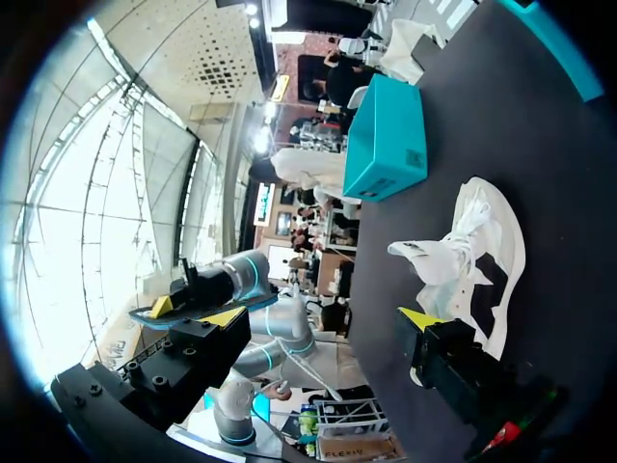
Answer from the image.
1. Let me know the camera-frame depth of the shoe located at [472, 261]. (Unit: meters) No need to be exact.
The depth is 0.2 meters.
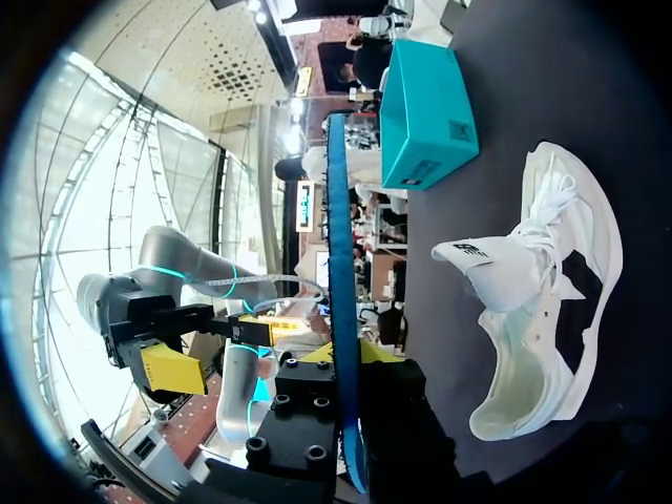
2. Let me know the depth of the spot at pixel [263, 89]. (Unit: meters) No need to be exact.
The depth is 4.2 meters.
